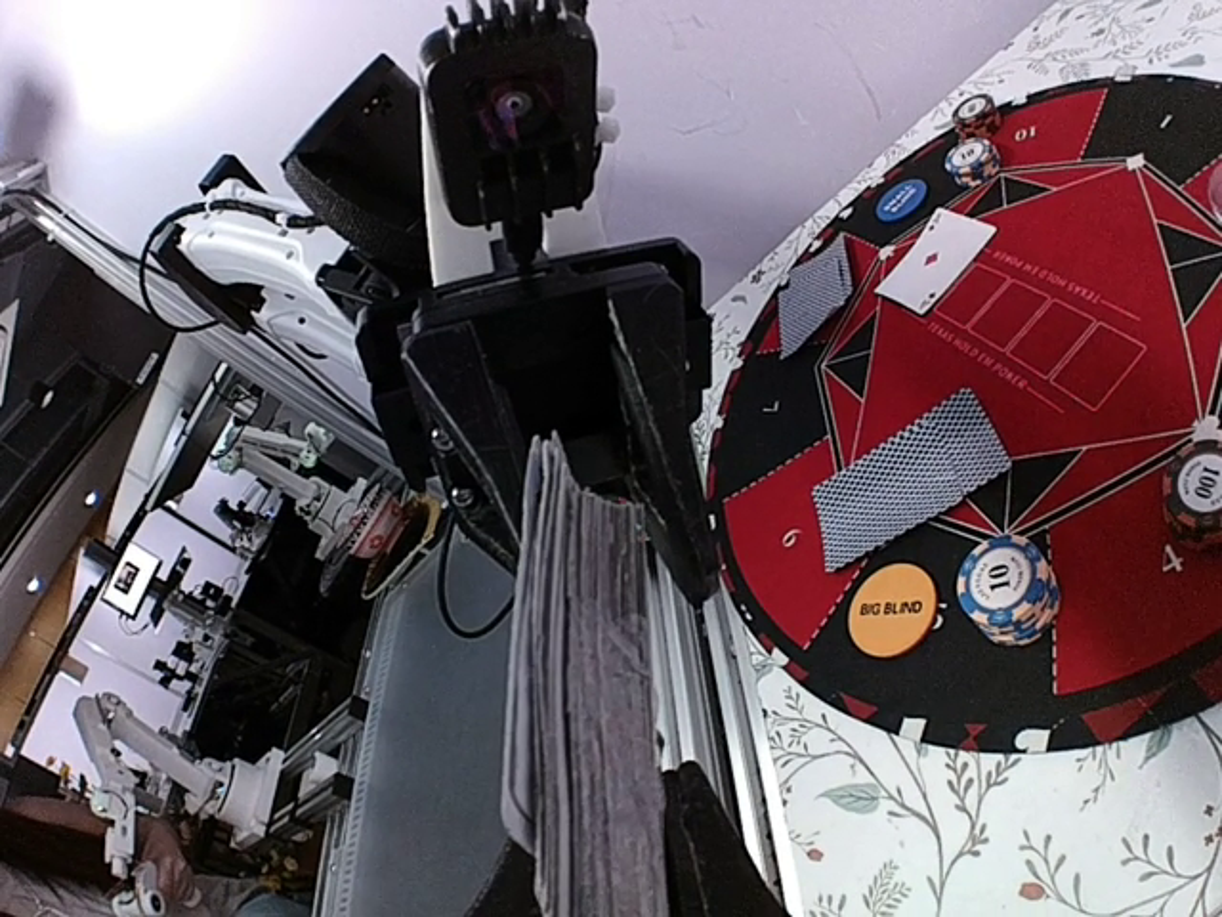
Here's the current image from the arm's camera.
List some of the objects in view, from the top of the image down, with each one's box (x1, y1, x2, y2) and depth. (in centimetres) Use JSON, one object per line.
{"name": "round red poker mat", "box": [708, 76, 1222, 751], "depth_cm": 27.6}
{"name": "poker chip stack", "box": [953, 94, 1002, 141], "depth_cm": 40.8}
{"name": "poker chip stack", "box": [945, 138, 1002, 187], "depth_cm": 38.7}
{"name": "playing card", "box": [876, 208, 997, 315], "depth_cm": 39.6}
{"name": "playing card", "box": [779, 237, 853, 359], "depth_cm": 48.4}
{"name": "poker chip stack", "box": [957, 535, 1062, 646], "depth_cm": 22.6}
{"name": "yellow big blind button", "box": [850, 564, 938, 659], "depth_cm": 28.9}

